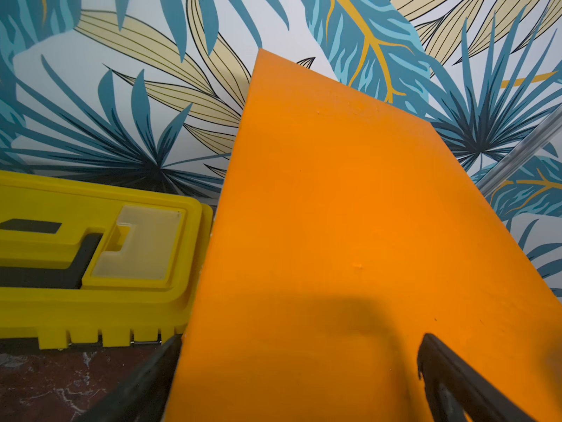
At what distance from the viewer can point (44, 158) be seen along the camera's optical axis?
0.509 m

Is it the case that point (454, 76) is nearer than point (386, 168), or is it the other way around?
point (386, 168)

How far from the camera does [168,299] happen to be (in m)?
0.263

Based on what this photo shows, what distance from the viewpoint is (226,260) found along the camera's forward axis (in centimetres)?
10.0

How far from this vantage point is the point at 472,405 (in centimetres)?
6.2

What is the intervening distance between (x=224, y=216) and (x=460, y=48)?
1.831 feet

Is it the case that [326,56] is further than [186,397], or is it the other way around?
[326,56]

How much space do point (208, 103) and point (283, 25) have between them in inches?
7.27

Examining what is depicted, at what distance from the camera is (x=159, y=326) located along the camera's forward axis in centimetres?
26.8

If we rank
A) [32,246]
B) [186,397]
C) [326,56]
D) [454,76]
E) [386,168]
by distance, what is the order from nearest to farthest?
1. [186,397]
2. [386,168]
3. [32,246]
4. [326,56]
5. [454,76]

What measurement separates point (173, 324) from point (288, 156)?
0.738 ft

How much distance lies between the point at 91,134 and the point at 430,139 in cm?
58.0

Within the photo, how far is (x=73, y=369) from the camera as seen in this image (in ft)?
1.151

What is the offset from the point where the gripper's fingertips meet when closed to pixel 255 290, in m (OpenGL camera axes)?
(-0.018, 0.021, 0.000)

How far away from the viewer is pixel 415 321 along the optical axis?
0.109 metres

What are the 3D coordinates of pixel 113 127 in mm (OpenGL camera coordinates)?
(-313, 147, -476)

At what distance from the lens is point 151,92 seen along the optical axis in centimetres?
43.7

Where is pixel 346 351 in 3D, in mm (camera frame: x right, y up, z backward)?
(27, -52, -92)

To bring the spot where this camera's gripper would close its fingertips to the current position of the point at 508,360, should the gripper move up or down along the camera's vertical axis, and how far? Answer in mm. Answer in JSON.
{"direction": "down", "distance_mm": 26}

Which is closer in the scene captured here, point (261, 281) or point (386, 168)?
point (261, 281)

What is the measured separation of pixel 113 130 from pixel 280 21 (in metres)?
0.361

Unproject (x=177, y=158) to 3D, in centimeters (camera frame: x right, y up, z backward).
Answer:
(-22.1, 10.6, -53.5)

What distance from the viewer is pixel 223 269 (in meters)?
0.097

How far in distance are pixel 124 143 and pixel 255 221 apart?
1.648 feet

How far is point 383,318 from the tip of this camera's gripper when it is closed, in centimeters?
4.0

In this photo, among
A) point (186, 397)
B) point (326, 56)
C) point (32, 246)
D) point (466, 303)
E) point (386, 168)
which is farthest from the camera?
point (326, 56)

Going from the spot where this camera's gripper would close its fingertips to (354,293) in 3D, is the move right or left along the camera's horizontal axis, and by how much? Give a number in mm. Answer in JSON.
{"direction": "right", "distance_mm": 26}
